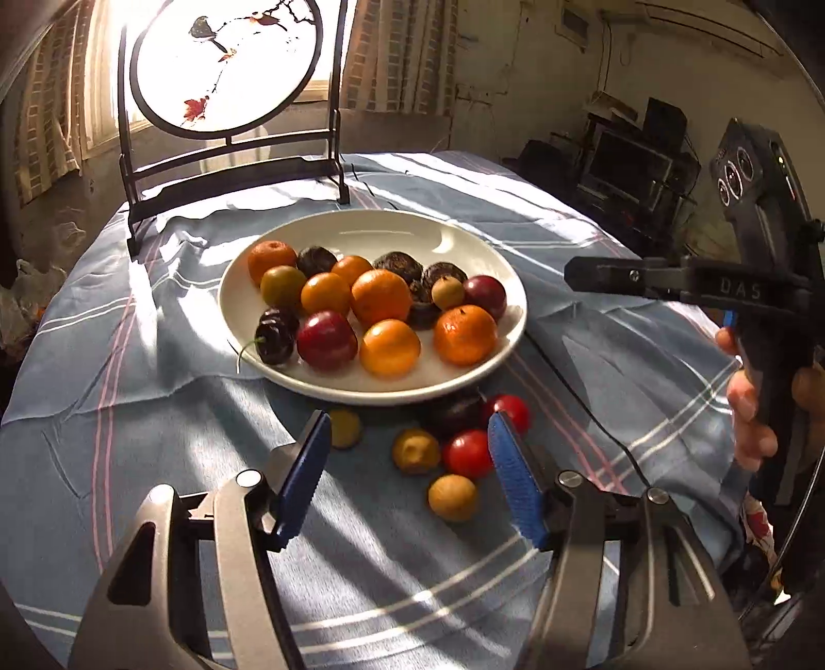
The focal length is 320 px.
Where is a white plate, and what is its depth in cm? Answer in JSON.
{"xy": [367, 233], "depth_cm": 33.9}
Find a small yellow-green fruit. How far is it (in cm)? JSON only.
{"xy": [416, 452], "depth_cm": 15.9}
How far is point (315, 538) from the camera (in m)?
0.137
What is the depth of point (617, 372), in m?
0.223
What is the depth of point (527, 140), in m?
1.277
